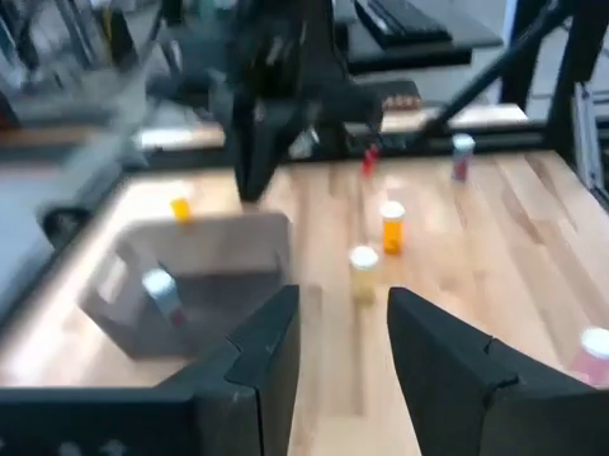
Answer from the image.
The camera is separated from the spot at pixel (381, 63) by 36.7in.
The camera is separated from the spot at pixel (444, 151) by 26.1in.
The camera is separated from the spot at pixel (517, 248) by 19.2in.
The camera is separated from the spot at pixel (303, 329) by 17.0in.
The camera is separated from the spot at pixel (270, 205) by 24.2in.
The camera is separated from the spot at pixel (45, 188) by 95.9in.
